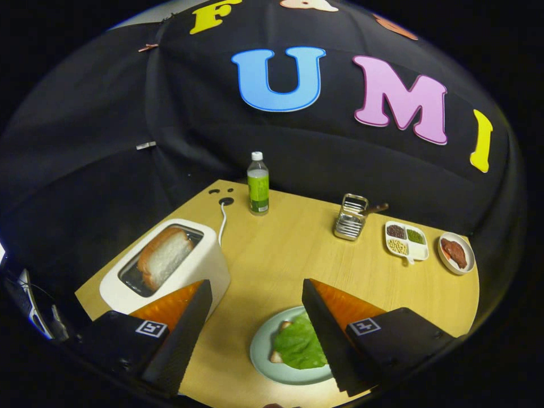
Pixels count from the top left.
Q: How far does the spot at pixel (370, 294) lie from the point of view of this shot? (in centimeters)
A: It's roughly 32.6 centimeters from the lens.
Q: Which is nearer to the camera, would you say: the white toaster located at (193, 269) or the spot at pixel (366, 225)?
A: Closer: the white toaster located at (193, 269)
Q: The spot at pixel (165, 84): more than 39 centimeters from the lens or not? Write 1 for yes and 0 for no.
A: 1
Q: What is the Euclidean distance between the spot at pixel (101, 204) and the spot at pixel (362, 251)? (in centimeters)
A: Roughly 100.7 centimeters in a straight line.
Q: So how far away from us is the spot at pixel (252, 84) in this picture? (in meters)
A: 0.538 meters or so.
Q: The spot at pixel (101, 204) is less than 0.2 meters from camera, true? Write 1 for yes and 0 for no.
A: 0
